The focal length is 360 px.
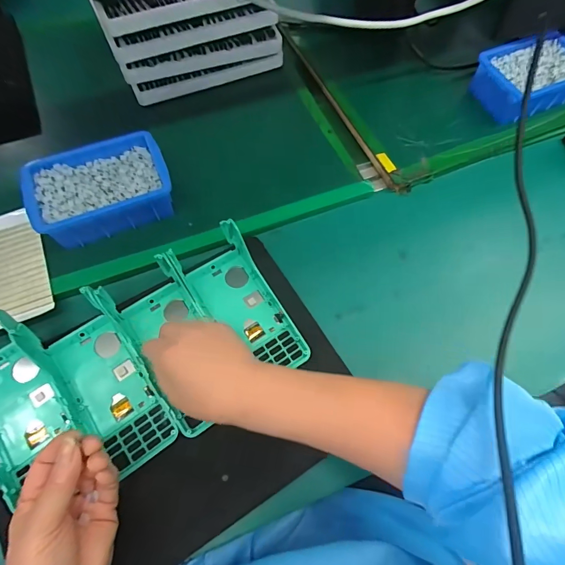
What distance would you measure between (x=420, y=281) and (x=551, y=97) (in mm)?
334

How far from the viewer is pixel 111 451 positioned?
346 mm

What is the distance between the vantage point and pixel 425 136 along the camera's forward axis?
50.9 cm

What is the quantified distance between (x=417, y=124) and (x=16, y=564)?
2.068ft

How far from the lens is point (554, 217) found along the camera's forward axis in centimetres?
48.2

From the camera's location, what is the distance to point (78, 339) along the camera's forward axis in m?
0.381

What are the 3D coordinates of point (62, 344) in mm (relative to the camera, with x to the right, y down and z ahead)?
(-231, 65, 379)

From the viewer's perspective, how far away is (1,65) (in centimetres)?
55.0

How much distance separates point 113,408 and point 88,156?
29.2cm

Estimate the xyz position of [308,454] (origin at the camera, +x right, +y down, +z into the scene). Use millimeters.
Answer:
(25, 163, 344)

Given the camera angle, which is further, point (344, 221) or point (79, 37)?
point (79, 37)

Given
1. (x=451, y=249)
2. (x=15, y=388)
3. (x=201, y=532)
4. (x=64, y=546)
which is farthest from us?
(x=451, y=249)

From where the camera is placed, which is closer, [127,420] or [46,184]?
[127,420]

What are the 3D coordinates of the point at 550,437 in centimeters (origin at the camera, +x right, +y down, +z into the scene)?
(16.2, 9.4, 21.9)

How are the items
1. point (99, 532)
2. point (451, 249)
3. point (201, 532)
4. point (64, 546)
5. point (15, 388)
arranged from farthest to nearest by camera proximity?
point (451, 249), point (15, 388), point (201, 532), point (99, 532), point (64, 546)

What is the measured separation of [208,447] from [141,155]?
0.338 m

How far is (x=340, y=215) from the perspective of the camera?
19.11 inches

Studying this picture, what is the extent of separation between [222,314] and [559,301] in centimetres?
40.8

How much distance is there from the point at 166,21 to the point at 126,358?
42.2 centimetres

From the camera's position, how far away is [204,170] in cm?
45.1

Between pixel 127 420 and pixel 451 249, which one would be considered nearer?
pixel 127 420

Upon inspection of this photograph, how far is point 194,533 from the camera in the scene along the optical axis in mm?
327

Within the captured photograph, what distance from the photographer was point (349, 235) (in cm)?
48.3
